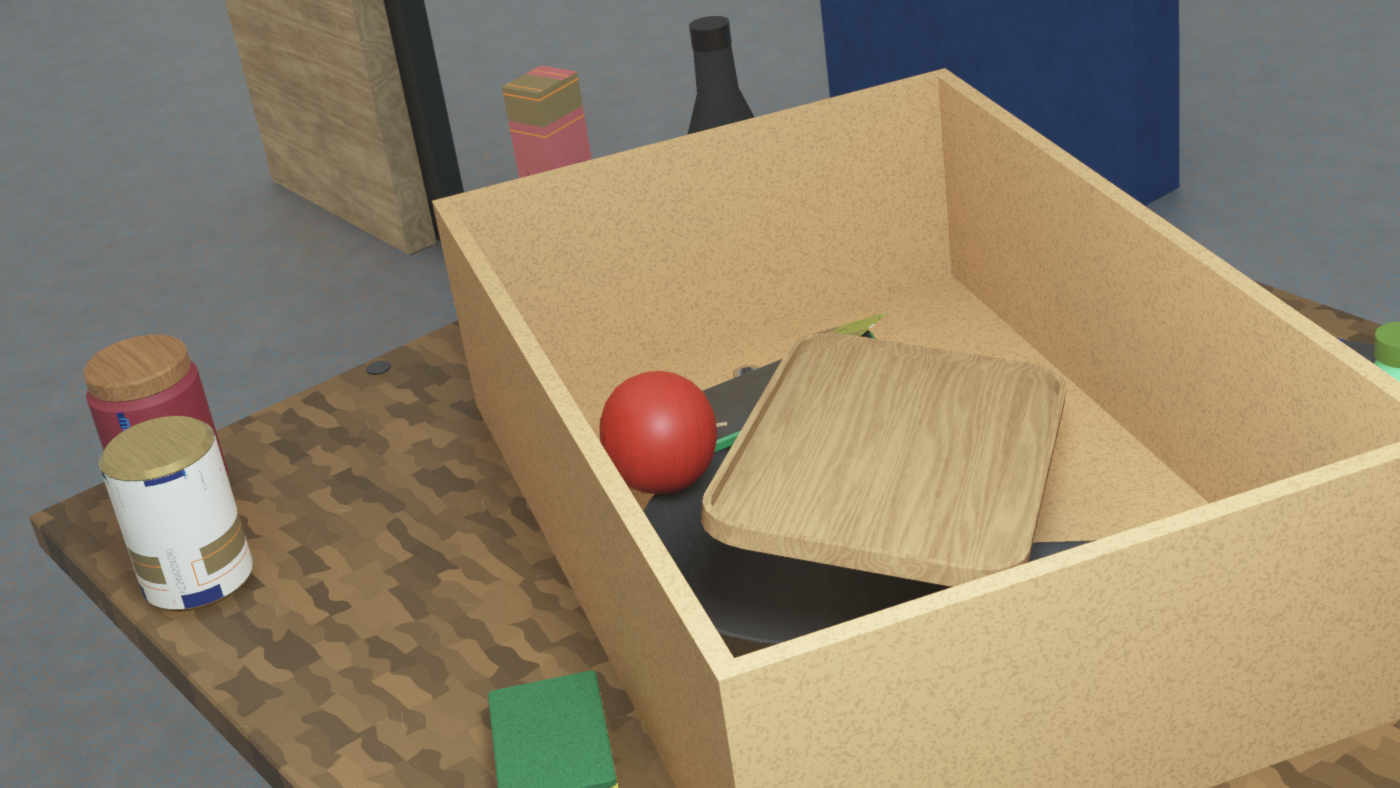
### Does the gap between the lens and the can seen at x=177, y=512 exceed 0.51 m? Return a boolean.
true

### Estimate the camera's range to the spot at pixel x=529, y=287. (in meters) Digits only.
1.41

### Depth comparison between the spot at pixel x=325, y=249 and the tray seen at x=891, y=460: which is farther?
spot at pixel x=325, y=249

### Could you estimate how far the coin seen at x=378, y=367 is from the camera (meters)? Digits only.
1.52

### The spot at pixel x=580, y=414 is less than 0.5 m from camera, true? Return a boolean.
false

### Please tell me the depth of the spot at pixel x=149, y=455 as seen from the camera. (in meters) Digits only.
1.23

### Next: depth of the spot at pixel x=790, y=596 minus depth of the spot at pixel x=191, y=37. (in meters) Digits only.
-3.64

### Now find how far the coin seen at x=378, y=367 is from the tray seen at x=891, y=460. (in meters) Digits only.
0.54

